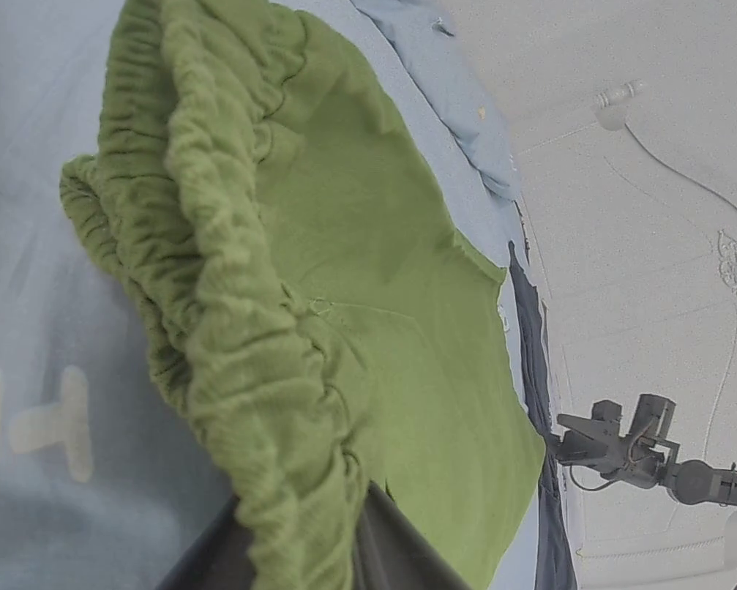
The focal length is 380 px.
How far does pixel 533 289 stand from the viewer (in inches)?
33.55

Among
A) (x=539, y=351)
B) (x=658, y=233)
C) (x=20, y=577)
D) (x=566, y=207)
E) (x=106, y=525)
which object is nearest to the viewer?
(x=20, y=577)

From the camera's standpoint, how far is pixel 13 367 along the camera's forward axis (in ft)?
0.208

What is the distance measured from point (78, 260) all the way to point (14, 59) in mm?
68

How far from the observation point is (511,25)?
1.377 meters

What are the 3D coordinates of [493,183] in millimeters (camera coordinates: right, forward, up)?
(273, 788, 236)

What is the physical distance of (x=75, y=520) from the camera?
0.218 ft

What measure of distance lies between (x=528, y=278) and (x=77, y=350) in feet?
3.358

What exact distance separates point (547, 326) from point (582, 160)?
551mm

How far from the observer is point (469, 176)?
65.5cm

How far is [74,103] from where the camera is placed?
0.290 feet

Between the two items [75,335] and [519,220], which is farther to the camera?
[519,220]

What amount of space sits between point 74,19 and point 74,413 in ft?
0.439

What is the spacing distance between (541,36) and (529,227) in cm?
99.4

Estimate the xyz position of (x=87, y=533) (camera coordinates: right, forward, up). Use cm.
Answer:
(-6.6, 6.8, -6.0)

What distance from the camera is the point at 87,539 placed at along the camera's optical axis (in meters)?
0.067

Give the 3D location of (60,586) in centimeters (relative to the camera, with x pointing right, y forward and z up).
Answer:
(-6.9, 5.7, -7.1)

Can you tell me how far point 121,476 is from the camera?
80mm

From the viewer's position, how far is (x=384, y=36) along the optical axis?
463 mm

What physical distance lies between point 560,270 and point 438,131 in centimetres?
69.3

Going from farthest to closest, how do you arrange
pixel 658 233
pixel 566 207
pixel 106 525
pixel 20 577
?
pixel 566 207
pixel 658 233
pixel 106 525
pixel 20 577

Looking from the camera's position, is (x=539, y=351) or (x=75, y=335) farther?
(x=539, y=351)

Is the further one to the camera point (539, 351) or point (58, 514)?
point (539, 351)
